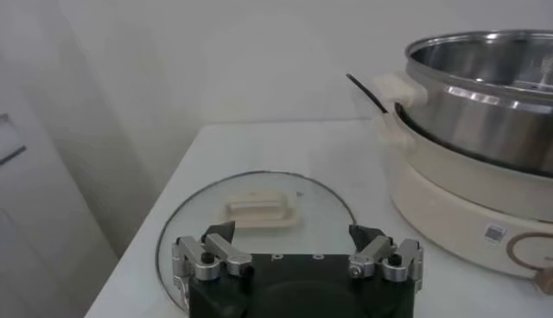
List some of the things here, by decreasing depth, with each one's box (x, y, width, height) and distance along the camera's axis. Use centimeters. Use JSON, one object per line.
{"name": "white cabinet", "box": [0, 70, 117, 248], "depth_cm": 59.9}
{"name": "glass pot lid", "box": [156, 171, 200, 137], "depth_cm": 42.5}
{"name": "cream electric cooker", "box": [372, 30, 181, 264], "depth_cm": 29.2}
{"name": "stainless steel steamer pot", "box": [398, 30, 155, 147], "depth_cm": 26.4}

